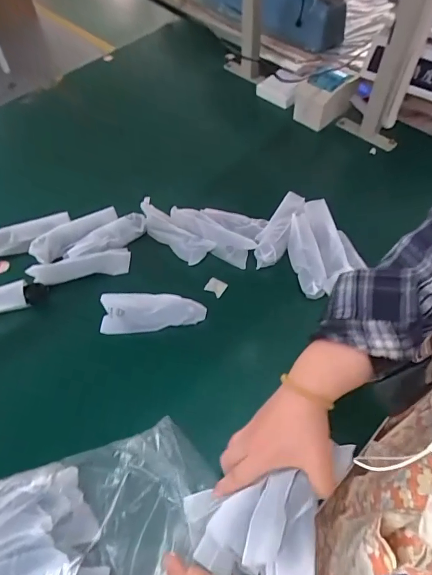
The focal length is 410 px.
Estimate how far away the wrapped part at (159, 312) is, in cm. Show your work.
Opposite edges: (105, 314), (206, 314)
True span ≈ 14.8 cm
Span in pixels = 206 − 105 = 101 px
Distance from the camera = focal length × true span ÷ span in pixels = 410 × 14.8 ÷ 101 = 60.1 cm
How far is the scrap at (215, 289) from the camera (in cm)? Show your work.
Opposite edges: (207, 282), (224, 292)
True span ≈ 3.1 cm
Span in pixels = √((224 − 207)² + (292 − 282)²) = 20 px
Distance from the camera = focal length × true span ÷ span in pixels = 410 × 3.1 ÷ 20 = 63.5 cm
